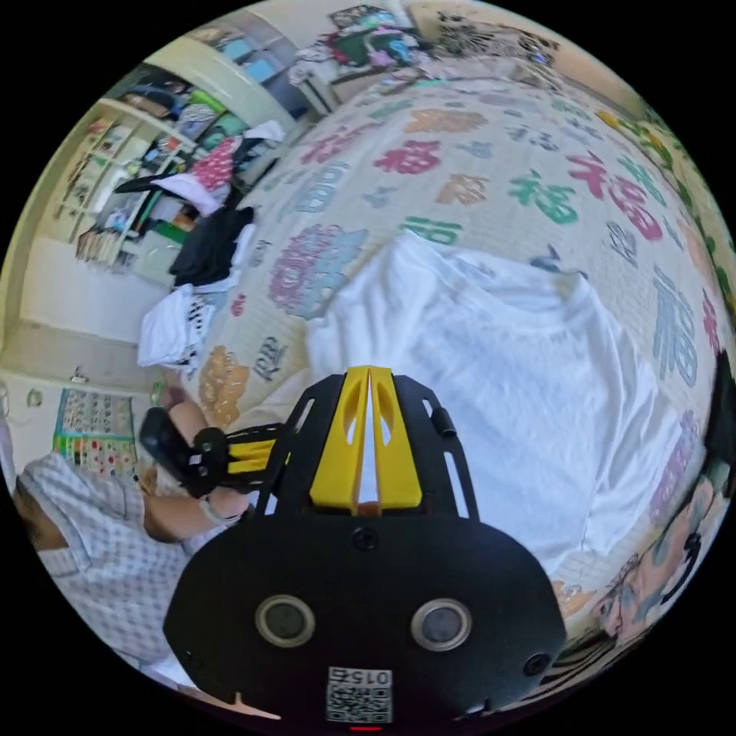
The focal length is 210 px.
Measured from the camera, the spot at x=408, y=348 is 223 mm away.
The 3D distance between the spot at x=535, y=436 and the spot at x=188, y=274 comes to 654 mm.
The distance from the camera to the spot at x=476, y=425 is 187 mm.
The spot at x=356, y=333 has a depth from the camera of 253 mm.
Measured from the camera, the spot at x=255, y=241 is 374 mm away.
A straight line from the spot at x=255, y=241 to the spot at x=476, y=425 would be 515 mm long.
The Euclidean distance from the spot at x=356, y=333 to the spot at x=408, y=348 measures 67 mm.
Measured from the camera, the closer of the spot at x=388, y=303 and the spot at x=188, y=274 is the spot at x=388, y=303.
